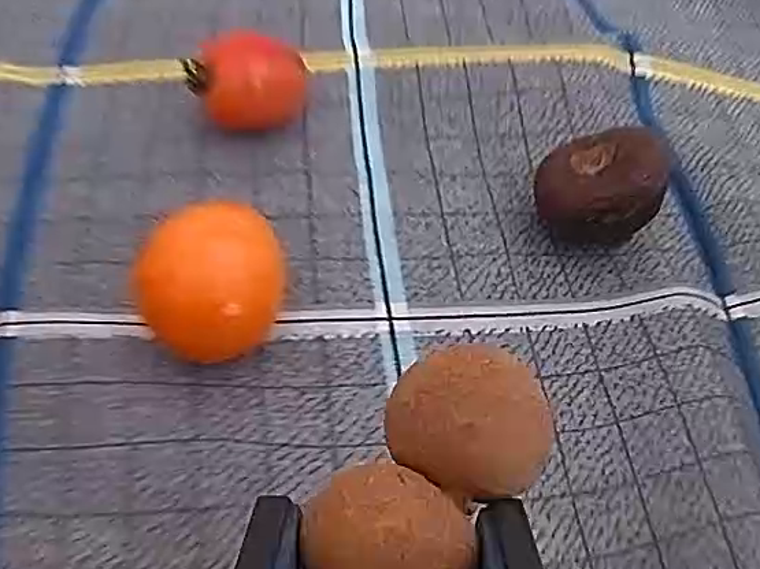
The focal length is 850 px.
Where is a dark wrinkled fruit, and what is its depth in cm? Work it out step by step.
Location: (599, 186)
Edges: (535, 205), (668, 173)
Size in the image = √((668 - 535)² + (205 - 173)²) = 137 px
Physical size ≈ 4.0 cm
Distance from the camera = focal length · physical size / size in the image = 850 · 4.0 / 137 = 24.8 cm
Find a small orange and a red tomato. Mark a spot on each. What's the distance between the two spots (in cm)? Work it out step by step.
Small orange: at (210, 266), depth ≈ 18.9 cm
Red tomato: at (248, 81), depth ≈ 24.5 cm
Offset in the image plane ≈ 5.9 cm
Depth offset = 24.5 - 18.9 = 5.6 cm
Distance = √(offset in the image plane² + depth offset²) = √(5.9² + 5.6²) = 8.1 cm
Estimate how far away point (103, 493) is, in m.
0.184
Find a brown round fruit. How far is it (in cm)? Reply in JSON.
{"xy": [385, 550], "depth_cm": 10.7}
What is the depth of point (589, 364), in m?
0.222
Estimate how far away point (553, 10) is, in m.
0.322
